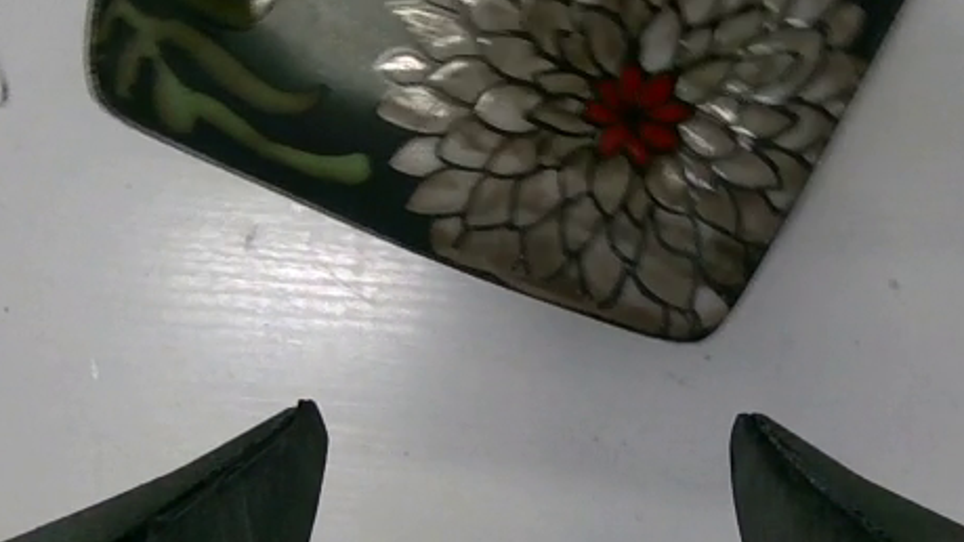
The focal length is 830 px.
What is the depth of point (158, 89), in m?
0.21
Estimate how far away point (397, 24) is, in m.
0.22
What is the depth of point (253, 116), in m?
0.22
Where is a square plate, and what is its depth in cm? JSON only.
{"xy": [557, 55], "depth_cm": 23.2}
